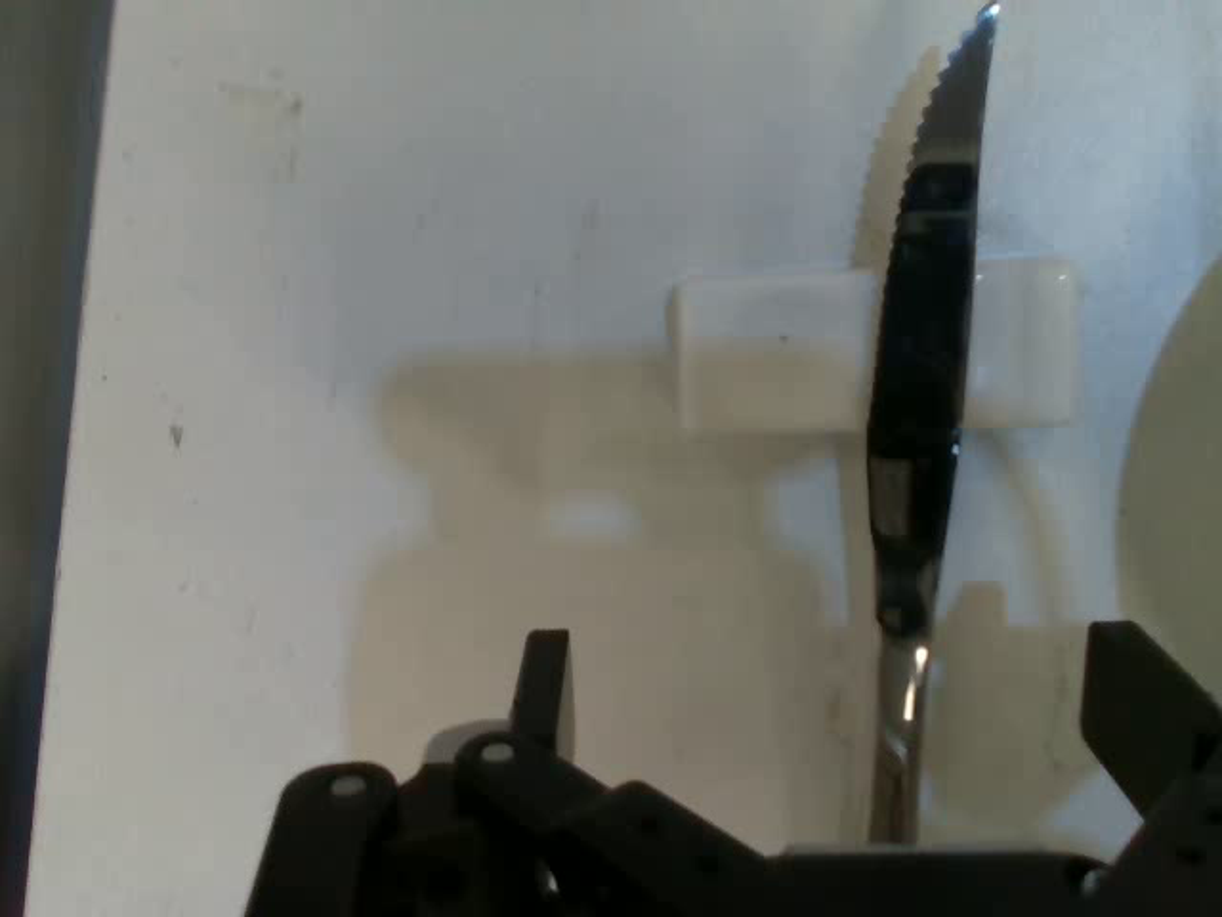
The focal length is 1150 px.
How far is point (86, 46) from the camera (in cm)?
26.1
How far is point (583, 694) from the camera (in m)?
0.256
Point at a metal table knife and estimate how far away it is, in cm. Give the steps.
Location: (930, 268)
Endpoints: (868, 416), (960, 425)
Size in pixels = √((960 - 868)² + (425 - 416)²) = 92 px
True size ≈ 1.7 cm
Distance = focal length × true size / size in pixels = 1150 × 1.7 / 92 = 21.2 cm
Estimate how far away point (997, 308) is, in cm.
22.1
